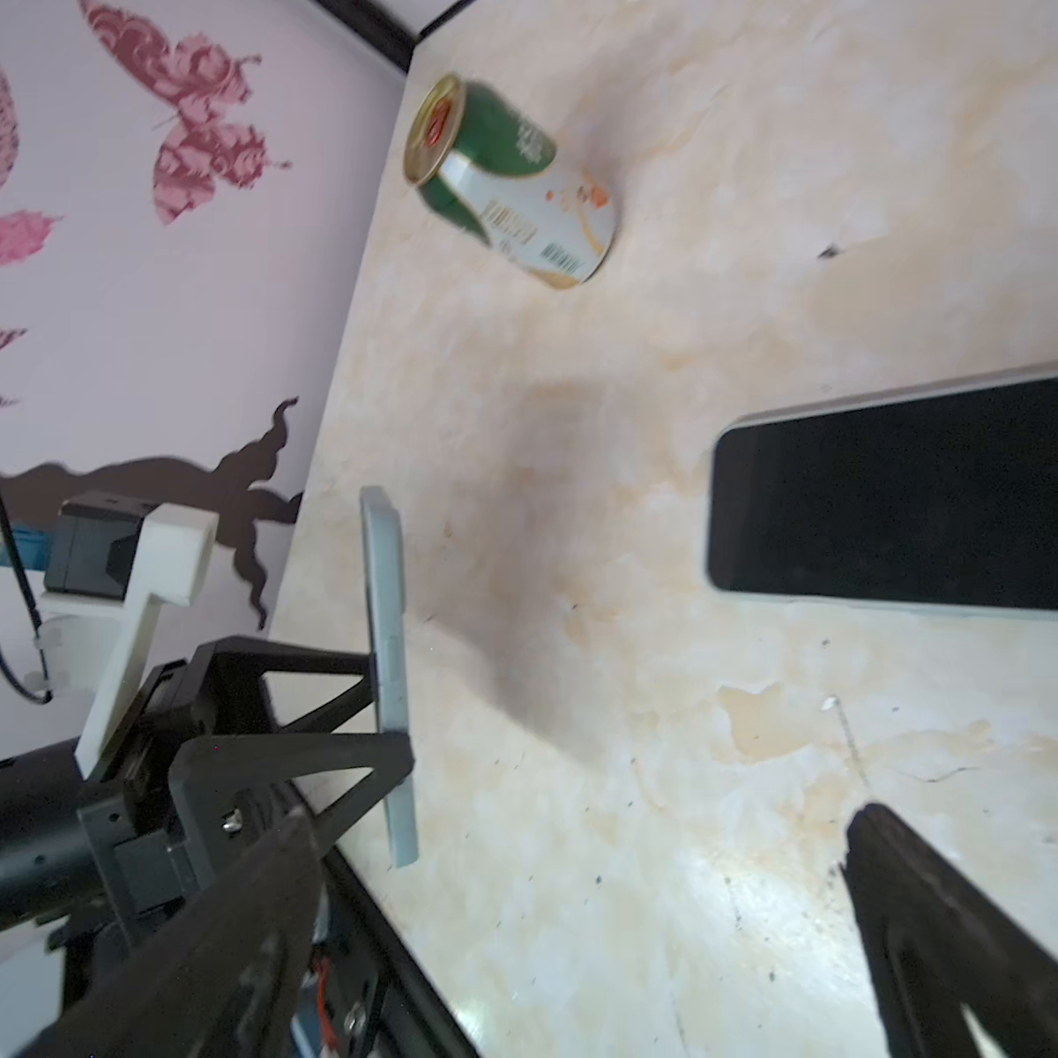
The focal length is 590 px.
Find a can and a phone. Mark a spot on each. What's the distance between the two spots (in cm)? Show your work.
Can: at (486, 167), depth ≈ 29.7 cm
Phone: at (968, 497), depth ≈ 20.1 cm
Difference in the image plane ≈ 23.8 cm
Depth difference = 29.7 − 20.1 = 9.6 cm
Straight-line distance = √(difference in the image plane² + depth difference²) = √(23.8² + 9.6²) = 25.7 cm
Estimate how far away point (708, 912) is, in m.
0.248
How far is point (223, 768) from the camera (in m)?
0.201
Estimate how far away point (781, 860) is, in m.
0.231
